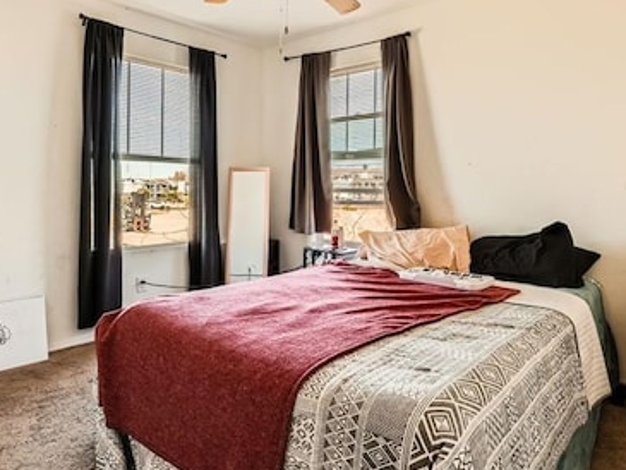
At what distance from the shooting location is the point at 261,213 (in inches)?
170

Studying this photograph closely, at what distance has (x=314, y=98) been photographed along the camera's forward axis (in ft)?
13.4

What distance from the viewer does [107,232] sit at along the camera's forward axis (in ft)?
11.5

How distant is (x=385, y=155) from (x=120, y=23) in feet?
7.85

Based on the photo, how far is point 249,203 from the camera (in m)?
4.33

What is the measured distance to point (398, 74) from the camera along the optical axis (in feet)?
11.3

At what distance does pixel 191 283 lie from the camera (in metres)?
4.20

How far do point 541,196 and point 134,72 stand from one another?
330 cm

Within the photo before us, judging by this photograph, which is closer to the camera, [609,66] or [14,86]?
[609,66]

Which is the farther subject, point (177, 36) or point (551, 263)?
point (177, 36)

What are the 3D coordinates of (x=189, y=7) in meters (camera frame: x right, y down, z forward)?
(-1.00, -1.87, 3.54)

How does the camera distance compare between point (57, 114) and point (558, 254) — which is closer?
point (558, 254)

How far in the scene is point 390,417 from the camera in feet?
3.75

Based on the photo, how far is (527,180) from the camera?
9.84ft

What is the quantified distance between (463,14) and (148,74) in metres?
2.61

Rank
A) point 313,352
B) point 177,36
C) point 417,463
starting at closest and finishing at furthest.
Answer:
1. point 417,463
2. point 313,352
3. point 177,36

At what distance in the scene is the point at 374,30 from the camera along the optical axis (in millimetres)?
3690

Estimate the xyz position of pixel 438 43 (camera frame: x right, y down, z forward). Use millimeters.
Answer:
(978, -1497, 3327)

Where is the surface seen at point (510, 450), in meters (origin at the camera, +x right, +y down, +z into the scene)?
(0.54, 0.57, 1.28)

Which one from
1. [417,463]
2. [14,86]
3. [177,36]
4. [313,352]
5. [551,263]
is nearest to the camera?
[417,463]

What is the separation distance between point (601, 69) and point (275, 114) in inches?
116

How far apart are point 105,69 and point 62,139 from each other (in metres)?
0.62

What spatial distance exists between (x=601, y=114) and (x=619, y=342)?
55.3 inches
